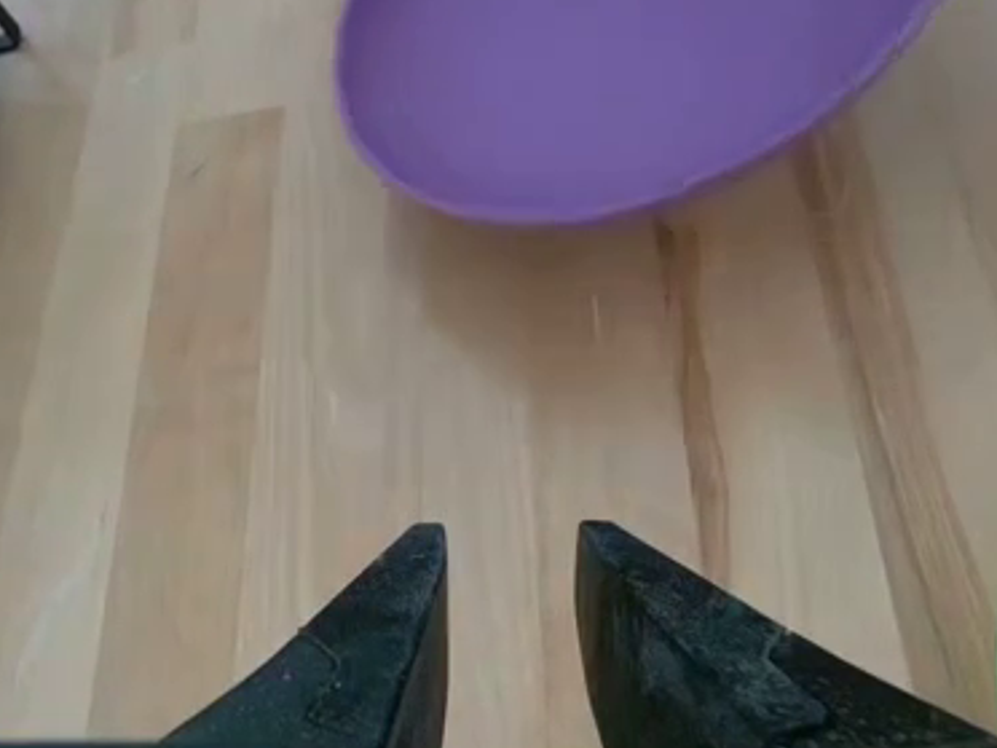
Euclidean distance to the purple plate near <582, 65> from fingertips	21.7 cm
